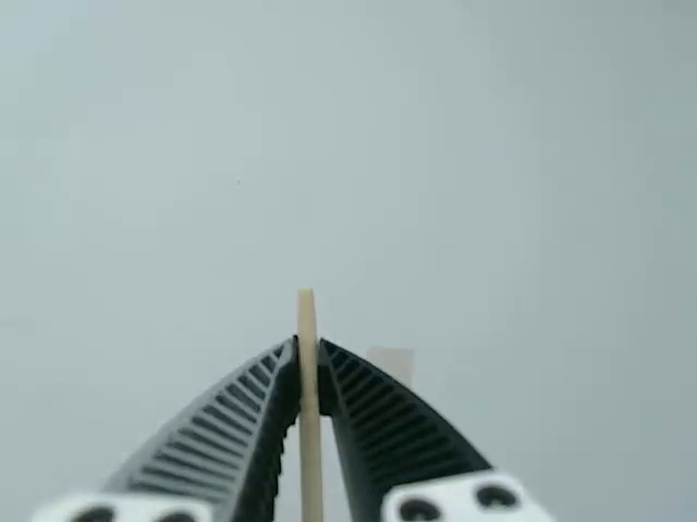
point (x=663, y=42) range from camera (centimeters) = 58.3
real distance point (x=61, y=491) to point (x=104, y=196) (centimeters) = 29.6
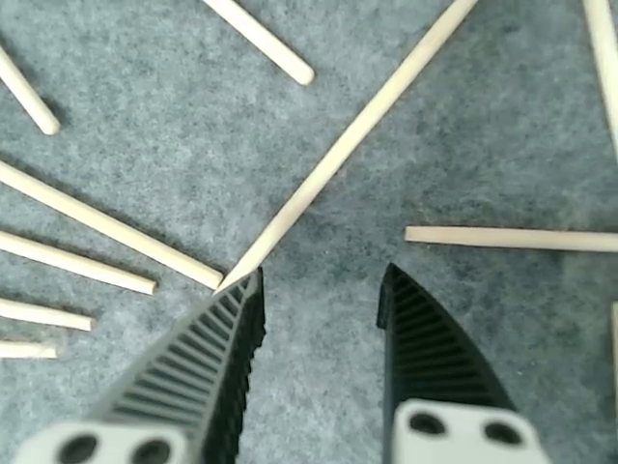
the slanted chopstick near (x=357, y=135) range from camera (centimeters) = 13.2
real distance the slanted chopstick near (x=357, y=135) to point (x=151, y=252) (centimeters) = 7.5
